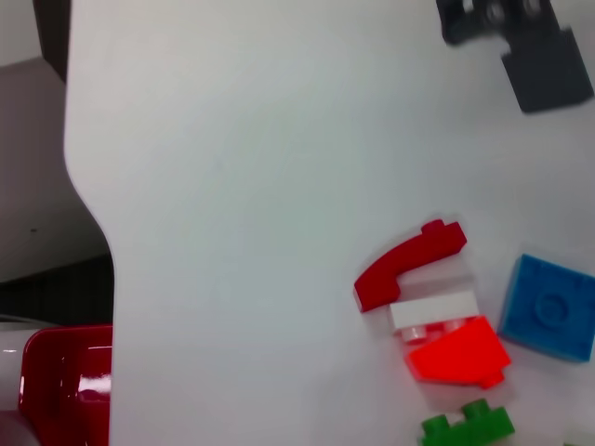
How far off is point (x=243, y=162) from whoever took this picture?
A: 5 inches
B: 10 inches
Answer:
B
which of point (x=30, y=304) and point (x=360, y=189) does the camera see from farther away
A: point (x=360, y=189)
B: point (x=30, y=304)
Answer:
B
Quick one: point (x=222, y=77) or point (x=243, y=351), which is farther out from the camera?
A: point (x=222, y=77)
B: point (x=243, y=351)
Answer:
A
In the actual world, point (x=243, y=162) is how far from point (x=360, y=189)?
A: 1 inch
B: 2 inches
Answer:
B
Distance of point (x=413, y=242) from camera < 6 inches?
A: No
B: Yes
Answer:
A
How far away does point (x=420, y=359) sit from the point where this was shot?
A: 8 inches
B: 5 inches
Answer:
A
What is the Euclidean distance between point (x=30, y=304) and point (x=413, y=242)?
A: 37 inches
B: 20 inches
Answer:
A
